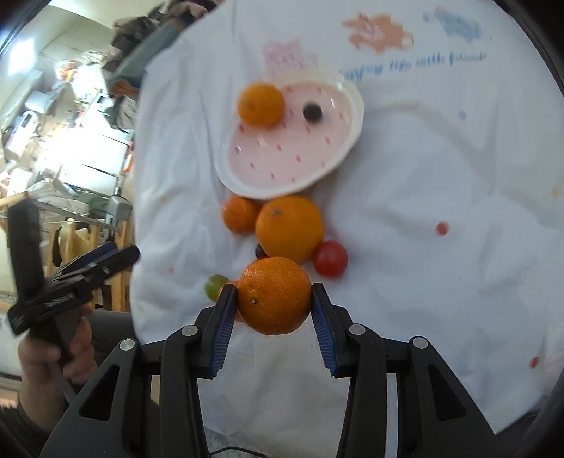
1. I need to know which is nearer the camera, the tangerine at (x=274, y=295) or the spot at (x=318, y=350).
The tangerine at (x=274, y=295)
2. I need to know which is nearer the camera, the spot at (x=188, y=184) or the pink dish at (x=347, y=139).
The pink dish at (x=347, y=139)
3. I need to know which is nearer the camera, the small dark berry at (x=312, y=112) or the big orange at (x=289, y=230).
The big orange
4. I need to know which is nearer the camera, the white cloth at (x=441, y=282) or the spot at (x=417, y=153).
The white cloth at (x=441, y=282)
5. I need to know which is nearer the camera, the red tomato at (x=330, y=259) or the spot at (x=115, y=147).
The red tomato at (x=330, y=259)
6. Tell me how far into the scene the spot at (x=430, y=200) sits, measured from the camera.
Around 14.5 cm
